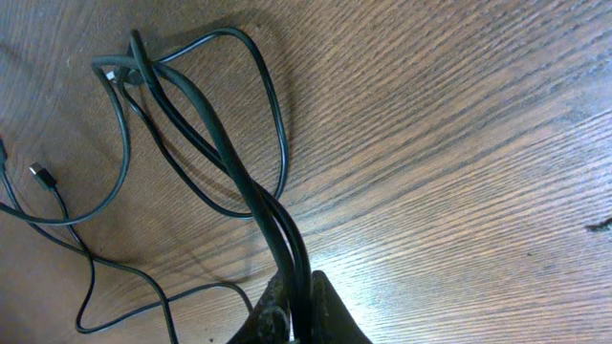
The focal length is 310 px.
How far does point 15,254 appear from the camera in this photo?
15.59 inches

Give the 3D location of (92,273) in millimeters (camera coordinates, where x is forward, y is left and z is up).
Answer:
(310, 213, -104)

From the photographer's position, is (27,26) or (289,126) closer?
(289,126)

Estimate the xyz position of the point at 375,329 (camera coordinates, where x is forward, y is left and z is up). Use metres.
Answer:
(0.183, -0.043, -0.094)

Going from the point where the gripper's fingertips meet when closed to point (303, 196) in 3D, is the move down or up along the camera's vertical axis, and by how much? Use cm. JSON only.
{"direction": "up", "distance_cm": 2.2}

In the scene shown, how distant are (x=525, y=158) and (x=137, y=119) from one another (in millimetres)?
200

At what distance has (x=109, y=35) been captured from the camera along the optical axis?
169 millimetres

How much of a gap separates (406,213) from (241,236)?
0.104 m

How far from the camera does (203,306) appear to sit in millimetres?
256

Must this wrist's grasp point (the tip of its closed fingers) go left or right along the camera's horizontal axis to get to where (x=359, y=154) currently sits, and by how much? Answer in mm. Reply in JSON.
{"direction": "right", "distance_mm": 25}

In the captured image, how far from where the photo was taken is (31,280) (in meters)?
0.418

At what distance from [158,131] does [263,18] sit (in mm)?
99

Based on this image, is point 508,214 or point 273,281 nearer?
point 273,281

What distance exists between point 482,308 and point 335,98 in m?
0.121

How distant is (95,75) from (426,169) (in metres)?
0.196

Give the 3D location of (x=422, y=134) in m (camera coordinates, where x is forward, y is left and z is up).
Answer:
(0.124, -0.047, 0.015)

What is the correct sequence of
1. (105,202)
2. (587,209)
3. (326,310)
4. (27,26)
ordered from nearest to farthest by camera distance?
(326,310) < (587,209) < (27,26) < (105,202)

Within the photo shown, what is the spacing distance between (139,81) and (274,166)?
0.303ft

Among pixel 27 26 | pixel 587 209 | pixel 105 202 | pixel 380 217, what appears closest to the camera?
pixel 587 209

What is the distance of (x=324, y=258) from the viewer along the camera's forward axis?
175 mm

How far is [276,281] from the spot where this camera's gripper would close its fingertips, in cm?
1.6

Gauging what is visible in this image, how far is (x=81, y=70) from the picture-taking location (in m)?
0.191

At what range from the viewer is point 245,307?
23.1cm

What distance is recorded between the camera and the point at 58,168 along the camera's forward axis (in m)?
0.255

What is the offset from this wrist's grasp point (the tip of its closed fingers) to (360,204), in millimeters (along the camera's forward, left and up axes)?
(55, -28, 18)

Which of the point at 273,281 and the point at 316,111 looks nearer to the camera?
the point at 273,281

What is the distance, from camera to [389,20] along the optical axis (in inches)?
4.37
